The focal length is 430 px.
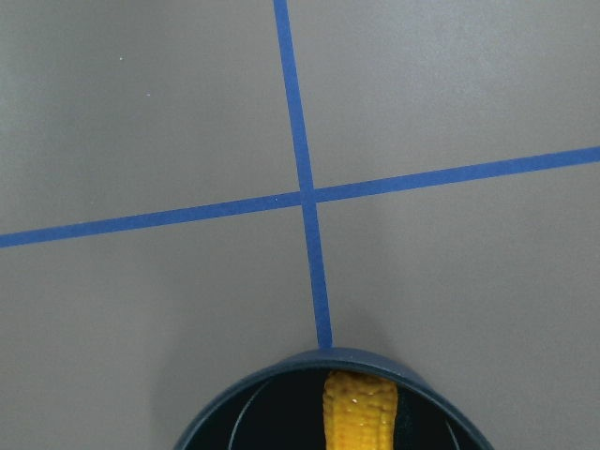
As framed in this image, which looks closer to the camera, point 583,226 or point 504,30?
point 583,226

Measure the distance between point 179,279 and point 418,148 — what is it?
0.624ft

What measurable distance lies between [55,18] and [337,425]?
0.374 meters

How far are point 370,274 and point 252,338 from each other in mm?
91

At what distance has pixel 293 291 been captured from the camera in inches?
11.60

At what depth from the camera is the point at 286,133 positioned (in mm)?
311

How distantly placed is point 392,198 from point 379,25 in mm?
128

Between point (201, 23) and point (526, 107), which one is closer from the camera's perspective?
point (526, 107)

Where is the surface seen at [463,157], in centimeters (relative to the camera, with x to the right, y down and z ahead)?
(11.0, -4.4, 29.2)

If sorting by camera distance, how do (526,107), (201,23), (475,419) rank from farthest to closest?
1. (201,23)
2. (526,107)
3. (475,419)

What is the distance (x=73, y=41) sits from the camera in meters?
0.345

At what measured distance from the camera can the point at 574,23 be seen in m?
0.295

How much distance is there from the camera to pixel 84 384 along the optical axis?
1.000 ft

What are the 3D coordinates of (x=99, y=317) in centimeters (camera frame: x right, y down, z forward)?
(-14.4, 6.7, 31.0)

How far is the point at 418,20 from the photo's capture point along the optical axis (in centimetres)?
31.0

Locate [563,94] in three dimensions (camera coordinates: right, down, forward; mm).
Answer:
(177, -87, 289)

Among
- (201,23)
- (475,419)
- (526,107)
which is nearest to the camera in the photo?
(475,419)

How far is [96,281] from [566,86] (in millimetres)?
355

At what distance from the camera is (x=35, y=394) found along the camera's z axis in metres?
0.309

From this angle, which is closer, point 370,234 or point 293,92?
point 370,234

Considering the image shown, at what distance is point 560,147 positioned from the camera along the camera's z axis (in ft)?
0.934

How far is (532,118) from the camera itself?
289 millimetres

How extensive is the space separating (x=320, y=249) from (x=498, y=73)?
17.2 cm
